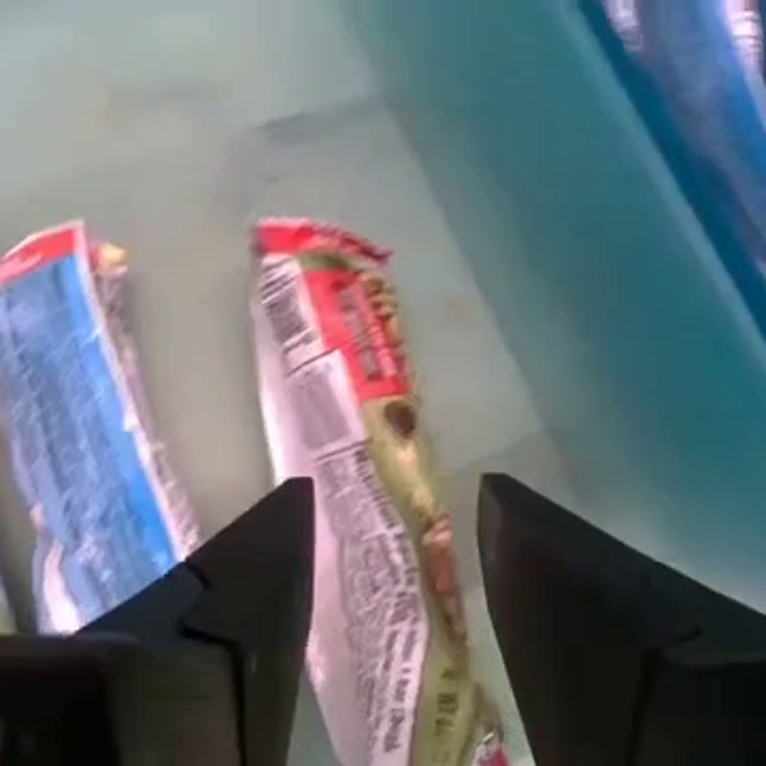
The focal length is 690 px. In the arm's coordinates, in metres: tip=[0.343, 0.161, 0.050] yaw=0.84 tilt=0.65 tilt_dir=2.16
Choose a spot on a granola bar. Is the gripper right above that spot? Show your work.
Granola bar: at (356, 456)
Going straight down, the gripper lands at: (376, 521)
Error right in the image: about -0.004 m
Error up in the image: about 0.012 m
Image right, in the arm's axes = (cos(yaw), sin(yaw)) = (cos(0.84), sin(0.84)) = (0.667, 0.745)
Image up, in the arm's axes = (-sin(yaw), cos(yaw)) = (-0.745, 0.667)
Move = error right * image right + error up * image up = -0.004 * (0.667, 0.745) + 0.012 * (-0.745, 0.667) = (-0.012, 0.005) m
Target = tip + move = (0.343, 0.161) + (-0.012, 0.005) = (0.331, 0.166) m
Distance to move = sqrt((-0.012)^2 + 0.005^2) = 0.013 m
Lined up (within 0.02 m)? 0.013 < 0.02, so yes
